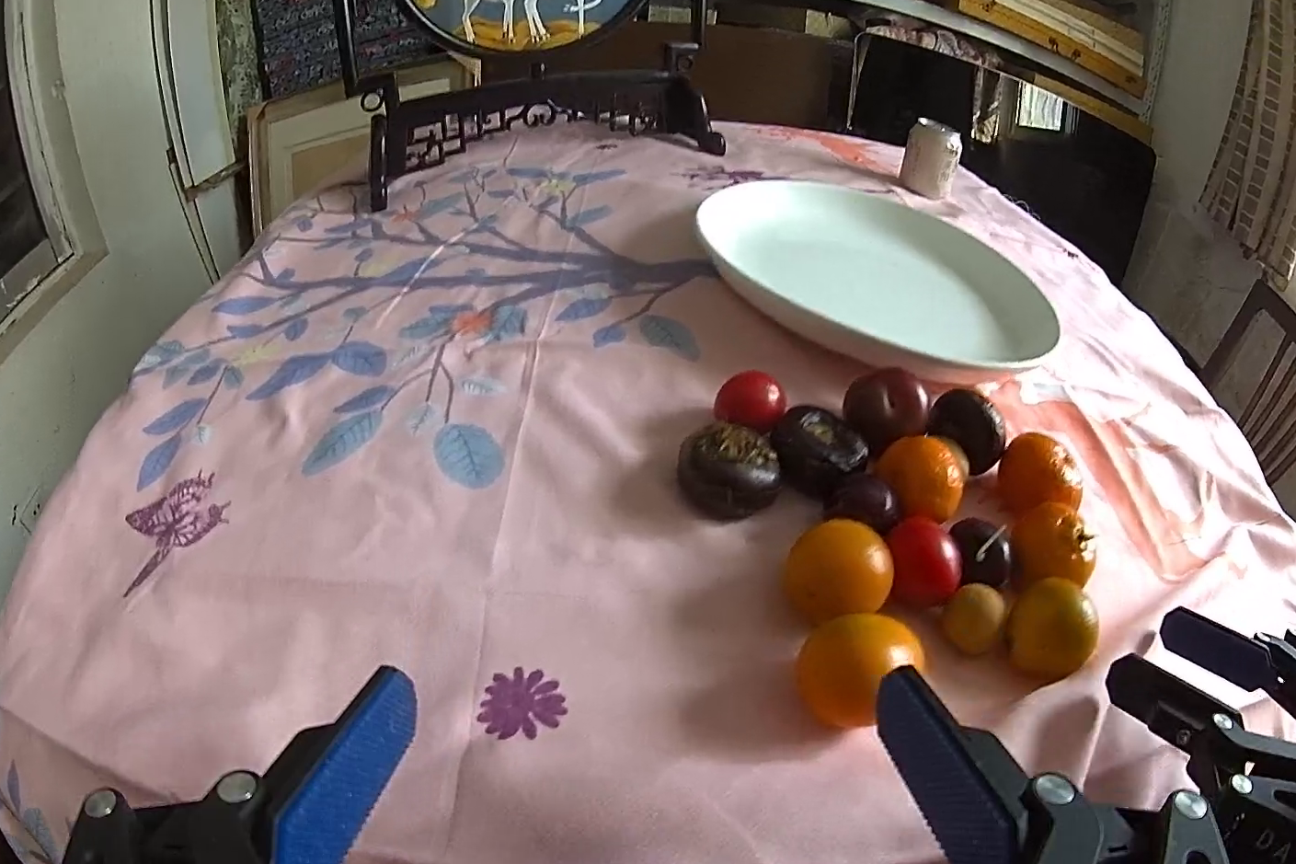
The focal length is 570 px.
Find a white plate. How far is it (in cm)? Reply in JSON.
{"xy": [870, 278], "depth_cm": 34.7}
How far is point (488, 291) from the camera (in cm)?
32.7
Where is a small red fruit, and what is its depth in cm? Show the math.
Pixel: (752, 398)
Edge pixels: (720, 389), (786, 409)
Size in the image = sqrt((786 - 720)^2 + (409 - 389)^2) = 69 px
Real size: about 2.9 cm
Distance from the camera = focal length * real size / size in the image = 570 * 2.9 / 69 = 24.0 cm
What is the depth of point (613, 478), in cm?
22.7
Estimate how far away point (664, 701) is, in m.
0.17
